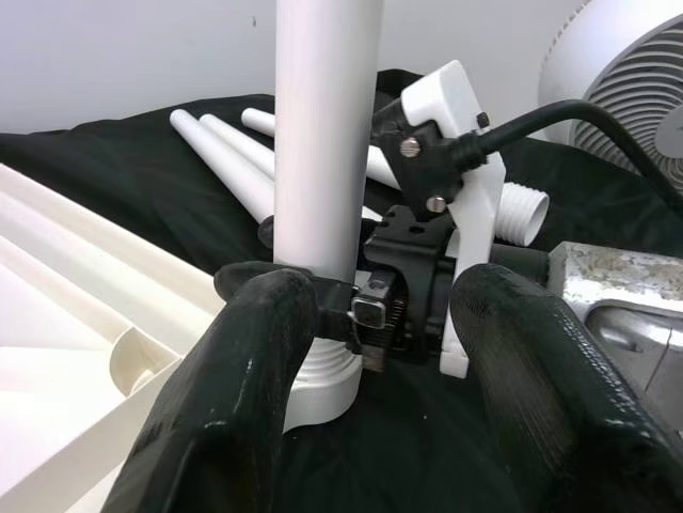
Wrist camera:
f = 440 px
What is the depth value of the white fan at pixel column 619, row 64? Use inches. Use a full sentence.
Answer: Measured from the camera, the white fan at pixel column 619, row 64 is 17.3 inches away.
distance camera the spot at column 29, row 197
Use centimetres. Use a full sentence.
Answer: Seen from the camera, the spot at column 29, row 197 lies at a depth of 30.4 centimetres.
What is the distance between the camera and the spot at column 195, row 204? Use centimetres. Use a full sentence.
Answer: The spot at column 195, row 204 lies at roughly 35.7 centimetres from the camera.
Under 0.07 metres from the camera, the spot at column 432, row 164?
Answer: no
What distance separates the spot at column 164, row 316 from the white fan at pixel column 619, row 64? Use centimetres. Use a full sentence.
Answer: The spot at column 164, row 316 and the white fan at pixel column 619, row 64 sit about 48.5 centimetres from each other.
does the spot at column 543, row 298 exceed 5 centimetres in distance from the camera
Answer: yes
